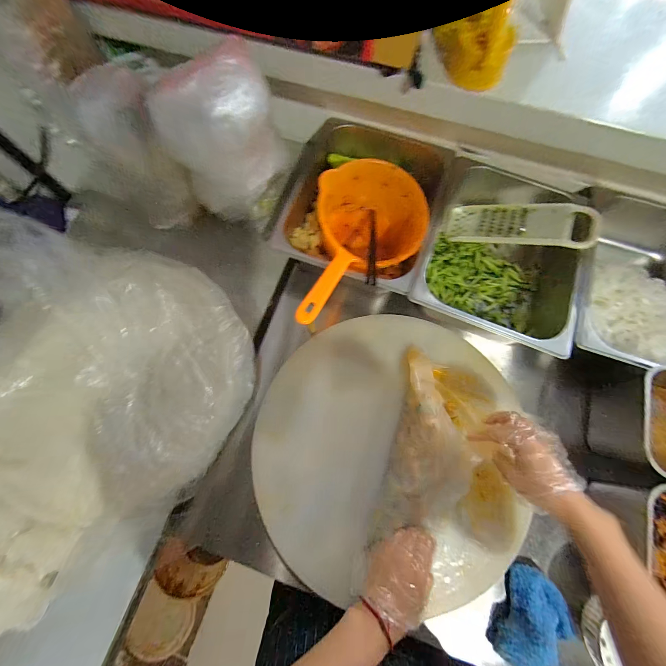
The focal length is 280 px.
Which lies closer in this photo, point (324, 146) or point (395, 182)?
point (395, 182)

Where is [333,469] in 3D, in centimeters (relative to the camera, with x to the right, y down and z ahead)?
(0.1, 23.1, 47.5)

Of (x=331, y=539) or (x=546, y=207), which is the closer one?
(x=331, y=539)

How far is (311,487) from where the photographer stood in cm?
46.4

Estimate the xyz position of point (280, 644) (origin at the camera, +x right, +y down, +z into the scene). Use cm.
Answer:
(-10.0, 59.0, 53.0)

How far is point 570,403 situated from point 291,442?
1.718 feet

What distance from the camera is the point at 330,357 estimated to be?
50.8 centimetres

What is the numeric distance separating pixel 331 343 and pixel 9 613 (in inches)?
21.69

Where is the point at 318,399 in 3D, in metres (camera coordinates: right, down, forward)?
(-0.025, 0.119, 0.499)

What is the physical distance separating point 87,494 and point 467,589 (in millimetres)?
562

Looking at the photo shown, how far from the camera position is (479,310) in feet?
1.804

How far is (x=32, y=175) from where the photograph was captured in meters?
0.544

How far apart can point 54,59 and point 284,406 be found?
25.29 inches

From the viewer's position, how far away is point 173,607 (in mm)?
882

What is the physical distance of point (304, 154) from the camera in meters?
0.587

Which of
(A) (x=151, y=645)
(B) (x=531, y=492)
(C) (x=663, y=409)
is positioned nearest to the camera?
(B) (x=531, y=492)

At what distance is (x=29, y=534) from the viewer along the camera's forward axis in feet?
1.272

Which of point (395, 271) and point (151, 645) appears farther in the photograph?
point (151, 645)

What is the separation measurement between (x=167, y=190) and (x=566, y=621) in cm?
92.4

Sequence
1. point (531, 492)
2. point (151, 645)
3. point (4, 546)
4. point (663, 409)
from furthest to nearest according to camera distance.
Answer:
1. point (151, 645)
2. point (663, 409)
3. point (4, 546)
4. point (531, 492)

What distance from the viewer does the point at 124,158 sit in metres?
0.457

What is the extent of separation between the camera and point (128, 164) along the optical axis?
0.467m

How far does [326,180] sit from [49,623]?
736mm
